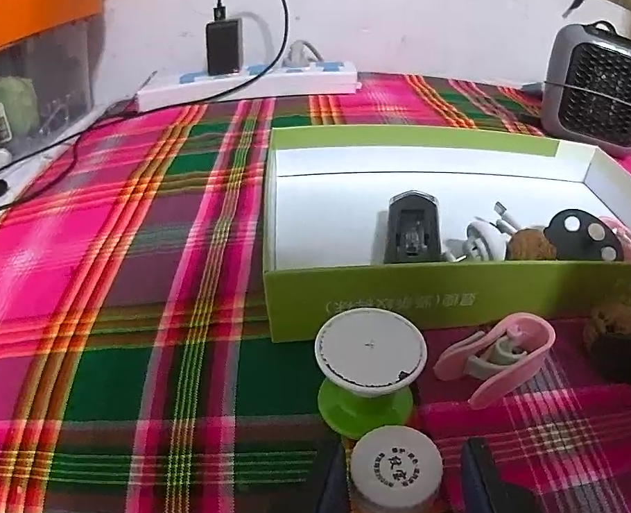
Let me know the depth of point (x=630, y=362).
~12.0 cm
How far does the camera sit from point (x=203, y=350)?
~16.9 cm
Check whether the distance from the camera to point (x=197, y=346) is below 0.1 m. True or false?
false
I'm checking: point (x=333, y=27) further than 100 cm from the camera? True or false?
false
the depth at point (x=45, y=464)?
~12.7 cm
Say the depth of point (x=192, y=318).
~18.4 cm
